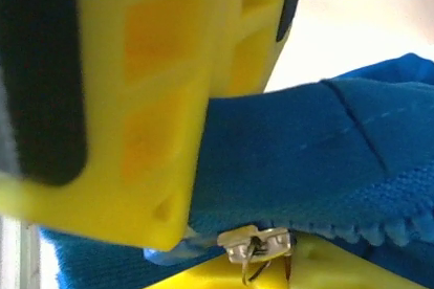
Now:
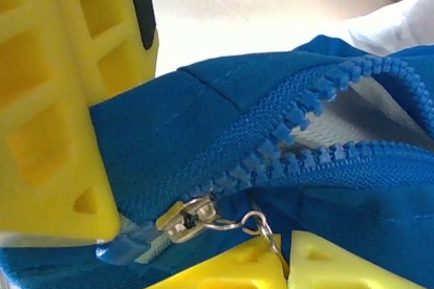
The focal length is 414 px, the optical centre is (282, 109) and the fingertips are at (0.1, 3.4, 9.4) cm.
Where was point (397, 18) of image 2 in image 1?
out of view
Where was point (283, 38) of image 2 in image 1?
[370, 48]
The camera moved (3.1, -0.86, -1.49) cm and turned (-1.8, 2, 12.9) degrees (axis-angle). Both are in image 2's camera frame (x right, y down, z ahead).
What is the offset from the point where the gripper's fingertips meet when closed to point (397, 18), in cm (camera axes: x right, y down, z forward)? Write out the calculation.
Match in image 1: out of view, so can't triangulate
Estimated depth ≈ 24.3 cm
Right of the camera = (x − centre x) × depth / focal length = (397 − 282) × 24.3 / 414 = 6.8 cm
Down from the camera = (y − centre y) × depth / focal length = (18 − 109) × 24.3 / 414 = -5.3 cm
From the fingertips = (right, down, depth) − fingertips = (6.8, -5.3, 24.3) − (0.1, 3.4, 9.4) = (6.7, -8.7, 14.9) cm
Between the fingers? no
